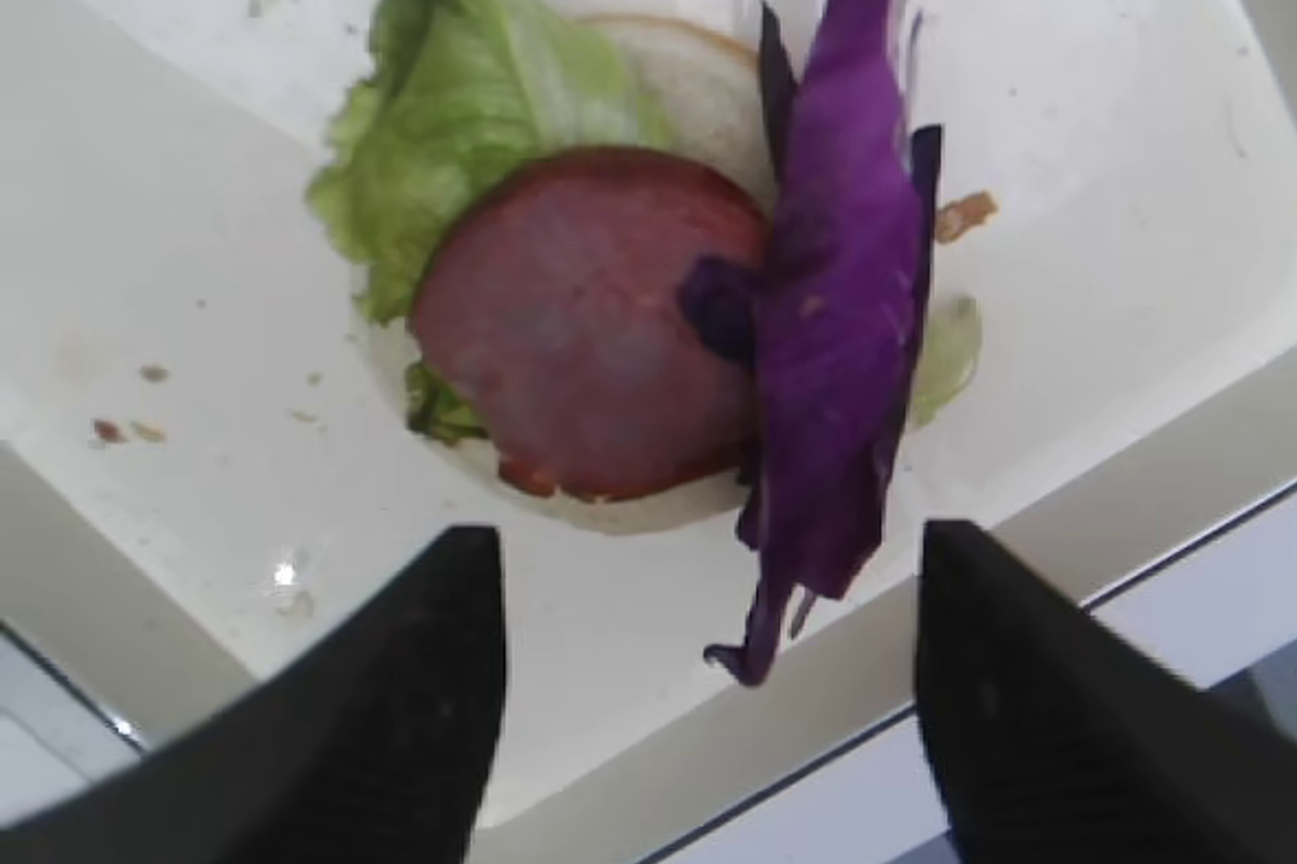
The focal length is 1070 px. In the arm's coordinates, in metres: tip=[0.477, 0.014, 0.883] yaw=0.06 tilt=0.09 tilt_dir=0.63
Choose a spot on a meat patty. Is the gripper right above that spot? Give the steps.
Meat patty: pixel (585, 315)
Going straight down, the gripper lands at: (680, 417)
Gap right in the picture ≈ -0.014 m
Gap up in the picture ≈ 0.018 m
Picture right, in the arm's axes = (cos(yaw), sin(yaw)) = (cos(0.06), sin(0.06)) = (0.998, 0.060)
Picture up, in the arm's axes = (-sin(yaw), cos(yaw)) = (-0.060, 0.998)
Move = gap right × picture right + gap up × picture up = -0.014 × (0.998, 0.060) + 0.018 × (-0.060, 0.998) = (-0.015, 0.017) m
Target = tip + move = (0.477, 0.014) + (-0.015, 0.017) = (0.462, 0.031) m
Length of the move = √((-0.015)² + 0.017²) = 0.023 m
Lined up (within 0.02 m)? 0.023 ≥ 0.02, so no
